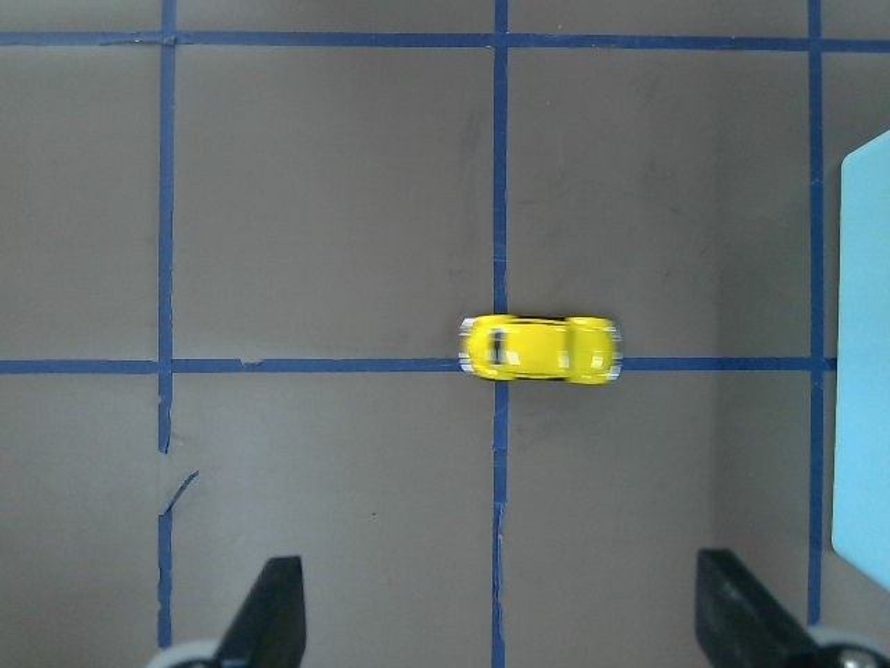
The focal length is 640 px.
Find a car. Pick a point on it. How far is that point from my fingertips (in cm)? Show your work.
Where the fingertips would meet: pixel (496, 571), depth ≈ 16.0 cm
Car: pixel (576, 348), depth ≈ 44.5 cm
Forward = object depth − fingertip depth = 44.5 − 16.0 = 28.5 cm
Right of the fingertips ≈ 7.4 cm
Down from the fingertips ≈ -4.7 cm
Straight-line distance = √(forward² + right² + down²) = √(28.5² + 7.4² + (-4.7)²) = 29.8 cm
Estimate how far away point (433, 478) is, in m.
0.477
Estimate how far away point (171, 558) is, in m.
0.472
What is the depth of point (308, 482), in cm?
47.5
